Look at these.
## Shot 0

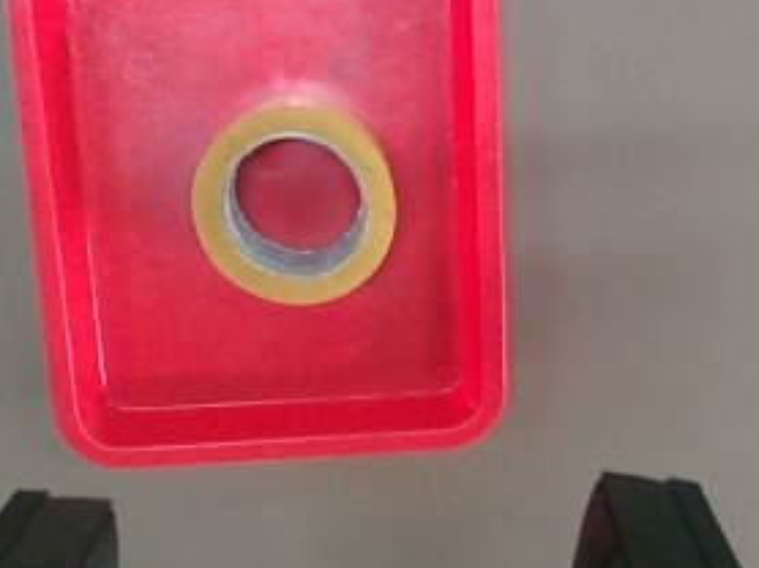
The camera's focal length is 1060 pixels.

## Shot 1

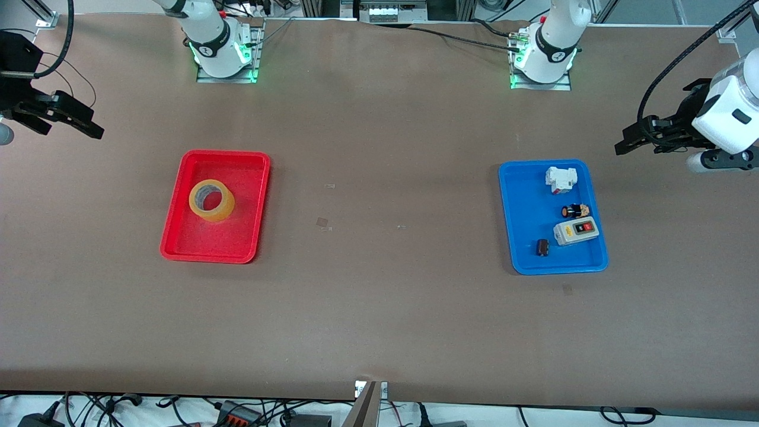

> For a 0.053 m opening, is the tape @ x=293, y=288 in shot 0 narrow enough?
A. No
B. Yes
A. No
